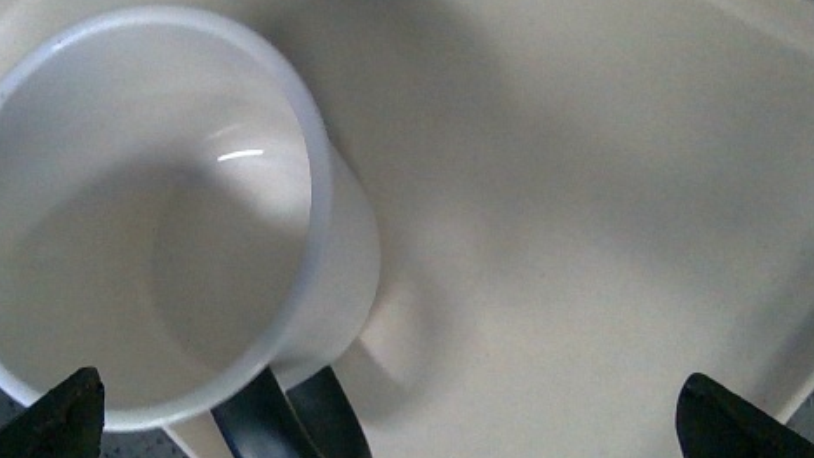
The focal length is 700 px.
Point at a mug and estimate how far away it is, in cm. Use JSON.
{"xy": [157, 223], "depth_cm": 23.8}
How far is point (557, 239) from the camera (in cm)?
20.9
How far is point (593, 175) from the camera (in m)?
0.211
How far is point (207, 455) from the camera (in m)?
0.217
